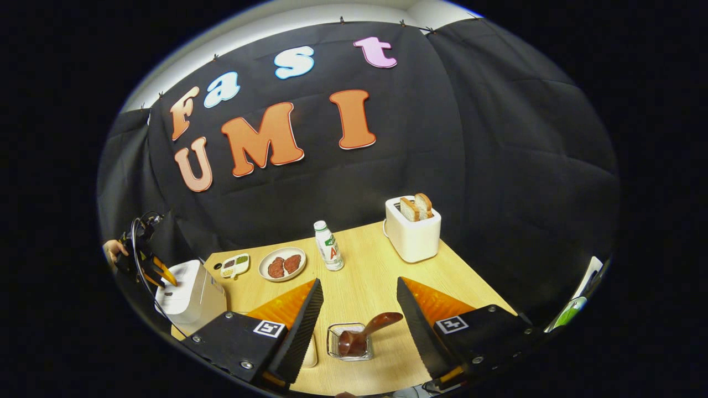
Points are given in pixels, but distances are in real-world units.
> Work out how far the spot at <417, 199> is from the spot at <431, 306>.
roughly 43.9 centimeters
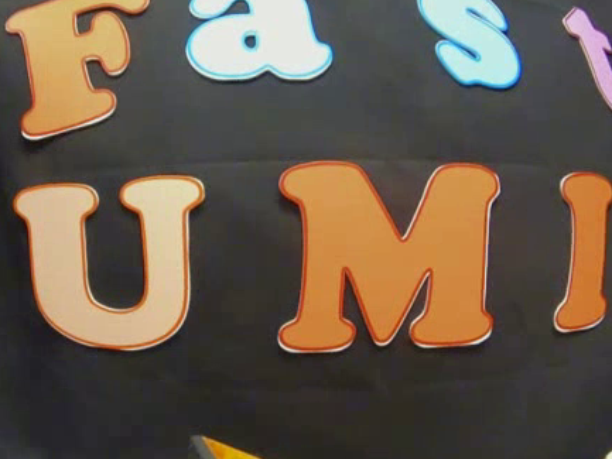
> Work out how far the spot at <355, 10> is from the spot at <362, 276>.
roughly 49.0 centimeters
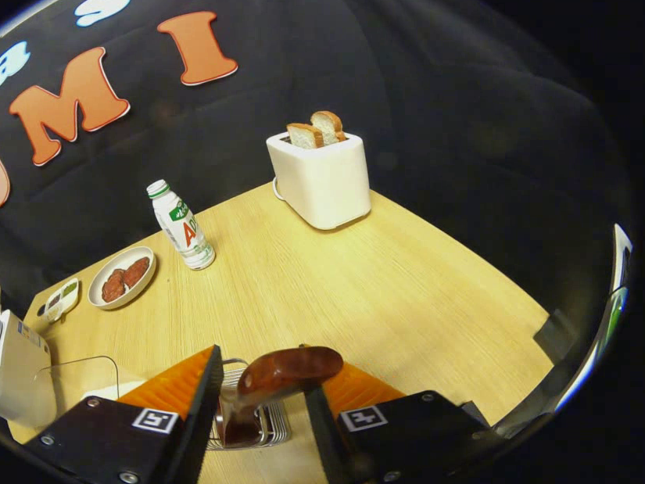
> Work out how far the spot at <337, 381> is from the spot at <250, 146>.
roughly 71.0 centimeters
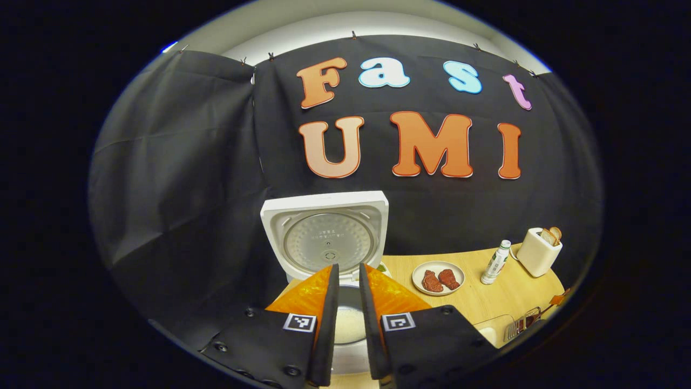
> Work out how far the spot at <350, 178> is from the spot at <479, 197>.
roughly 61.6 centimeters
